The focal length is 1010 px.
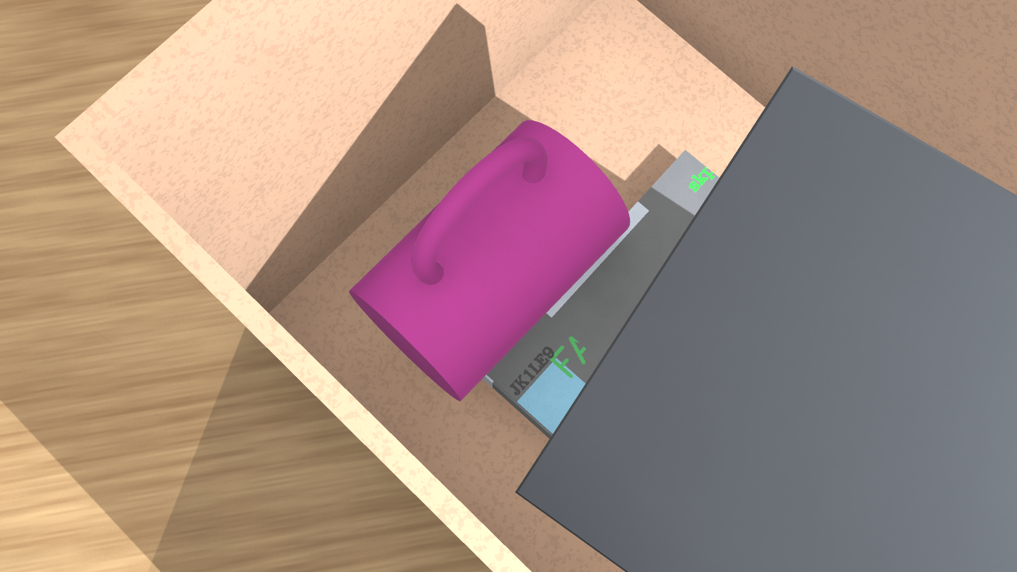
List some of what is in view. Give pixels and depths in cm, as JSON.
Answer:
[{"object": "mug", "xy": [493, 256], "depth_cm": 41.9}]

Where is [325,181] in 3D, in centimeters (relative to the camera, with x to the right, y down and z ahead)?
(-7.6, -4.3, 42.0)

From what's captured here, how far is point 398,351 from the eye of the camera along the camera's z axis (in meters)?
0.477

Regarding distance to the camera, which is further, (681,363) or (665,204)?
(665,204)

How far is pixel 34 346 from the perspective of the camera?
0.479 metres

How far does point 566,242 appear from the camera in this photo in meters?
0.429

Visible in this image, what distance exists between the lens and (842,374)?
0.278 m

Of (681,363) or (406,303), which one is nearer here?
(681,363)

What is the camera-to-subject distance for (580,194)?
1.405 ft

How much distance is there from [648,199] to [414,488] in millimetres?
266

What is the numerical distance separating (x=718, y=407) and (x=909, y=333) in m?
0.055

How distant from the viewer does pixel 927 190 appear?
271 millimetres

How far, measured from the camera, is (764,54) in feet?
1.559

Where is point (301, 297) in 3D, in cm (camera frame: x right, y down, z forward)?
(-9.9, 0.6, 48.3)

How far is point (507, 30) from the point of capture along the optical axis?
1.499ft

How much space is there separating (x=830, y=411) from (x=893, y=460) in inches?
0.81

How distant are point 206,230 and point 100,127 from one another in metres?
0.097

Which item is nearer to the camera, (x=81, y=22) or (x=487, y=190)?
(x=487, y=190)
